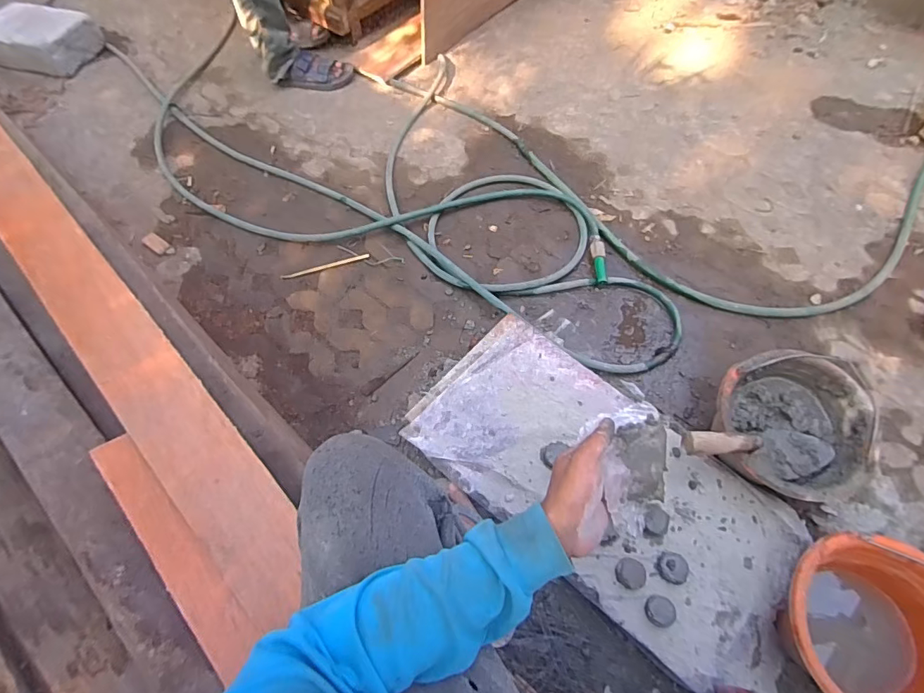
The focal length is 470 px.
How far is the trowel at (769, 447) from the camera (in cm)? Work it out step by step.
Edges: (686, 432), (830, 464)
Real size ≈ 24.8 cm
Size in the image = √((830 − 686)² + (464 − 432)²) = 148 px
Depth = focal length × real size / size in the image = 470 × 24.8 / 148 = 78.8 cm
